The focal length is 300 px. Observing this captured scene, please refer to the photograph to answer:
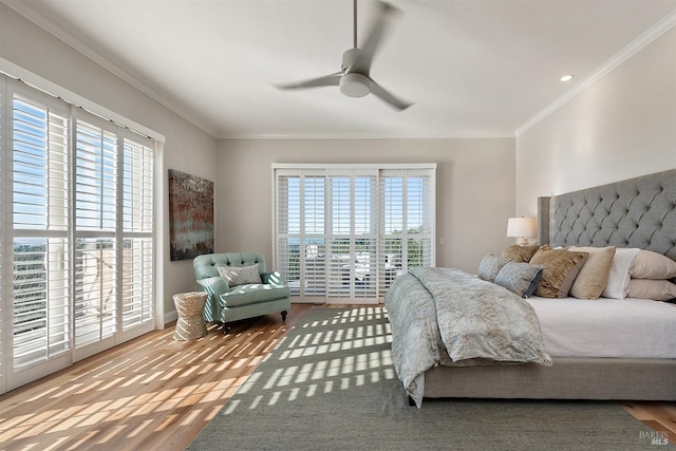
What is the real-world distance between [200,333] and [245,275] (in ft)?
2.99

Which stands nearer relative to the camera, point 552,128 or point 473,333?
point 473,333

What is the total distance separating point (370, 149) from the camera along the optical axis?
5023mm

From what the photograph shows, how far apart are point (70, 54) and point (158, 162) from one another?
4.36ft

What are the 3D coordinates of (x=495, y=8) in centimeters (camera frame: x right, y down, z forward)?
(115, -157, 219)

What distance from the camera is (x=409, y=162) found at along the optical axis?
16.3ft

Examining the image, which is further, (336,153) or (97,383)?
(336,153)

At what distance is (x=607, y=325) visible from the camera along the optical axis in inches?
78.0

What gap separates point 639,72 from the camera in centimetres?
260

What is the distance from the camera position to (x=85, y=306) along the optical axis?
2.72 m

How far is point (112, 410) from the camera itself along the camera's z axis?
2008mm

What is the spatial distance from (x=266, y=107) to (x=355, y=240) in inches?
92.3

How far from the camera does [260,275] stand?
4254mm

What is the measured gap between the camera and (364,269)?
4.87 m

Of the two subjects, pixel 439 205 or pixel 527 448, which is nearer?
pixel 527 448

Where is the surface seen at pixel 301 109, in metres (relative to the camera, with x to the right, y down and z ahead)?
(-0.48, -1.54, 4.01)

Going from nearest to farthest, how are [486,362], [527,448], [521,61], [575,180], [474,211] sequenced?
[527,448] → [486,362] → [521,61] → [575,180] → [474,211]

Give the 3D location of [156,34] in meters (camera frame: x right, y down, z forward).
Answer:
(-1.50, -1.58, 2.50)

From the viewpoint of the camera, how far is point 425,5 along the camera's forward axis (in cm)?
216

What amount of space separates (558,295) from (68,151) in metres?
4.20

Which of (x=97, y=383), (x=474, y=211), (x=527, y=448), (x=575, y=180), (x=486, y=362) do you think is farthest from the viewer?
(x=474, y=211)

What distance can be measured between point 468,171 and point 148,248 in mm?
4720

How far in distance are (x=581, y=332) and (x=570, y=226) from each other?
5.95 feet
